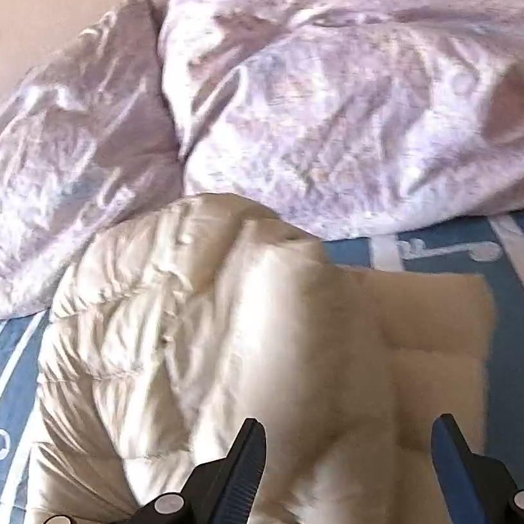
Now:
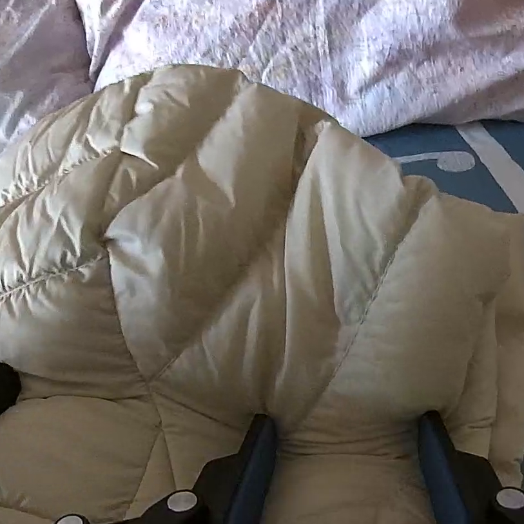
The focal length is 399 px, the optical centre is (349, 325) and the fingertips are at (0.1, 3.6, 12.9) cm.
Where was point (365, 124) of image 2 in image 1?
[414, 219]
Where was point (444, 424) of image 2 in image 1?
[458, 427]
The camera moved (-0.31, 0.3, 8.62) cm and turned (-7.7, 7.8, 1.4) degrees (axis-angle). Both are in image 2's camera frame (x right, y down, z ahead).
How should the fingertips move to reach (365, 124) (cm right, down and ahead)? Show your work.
Match in image 1: (414, 219)
Lens distortion: too large to triangulate
Depth by eye ≈ 30.0 cm
Right of the camera ≈ 1.3 cm
Down from the camera ≈ -16.6 cm
Offset = (right, down, depth) - fingertips = (1.3, -16.6, 30.0) - (0.1, 3.6, 12.9) = (1.2, -20.2, 17.1) cm
If I closed now, would that point be between the fingertips? no
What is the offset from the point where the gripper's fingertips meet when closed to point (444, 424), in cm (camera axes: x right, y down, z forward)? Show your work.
Match in image 1: (458, 427)
Lens distortion: too large to triangulate
Depth by eye ≈ 11.0 cm
Right of the camera = (x - centre x) · depth / focal length = (444 - 349) · 11.0 / 399 = 2.6 cm
Down from the camera = (y - centre y) · depth / focal length = (424 - 325) · 11.0 / 399 = 2.7 cm
Offset = (right, down, depth) - fingertips = (2.6, 2.7, 11.0) - (0.1, 3.6, 12.9) = (2.5, -0.9, -1.9) cm
If I closed now, would that point be between the fingertips? maybe
